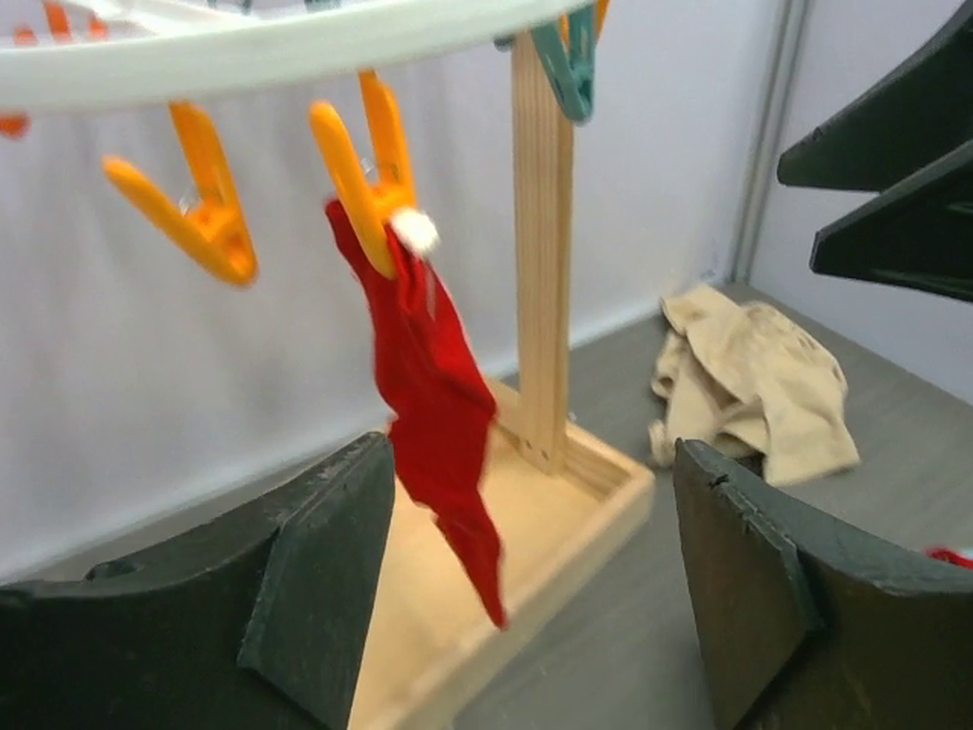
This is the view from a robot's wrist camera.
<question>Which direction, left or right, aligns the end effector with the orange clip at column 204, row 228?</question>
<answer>Left.</answer>
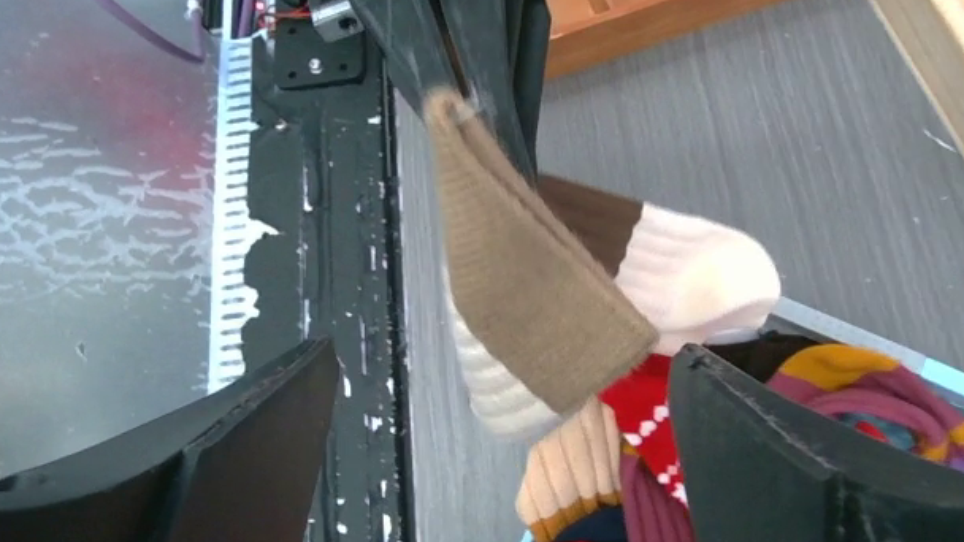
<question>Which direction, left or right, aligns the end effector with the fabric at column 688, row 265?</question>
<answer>Right.</answer>
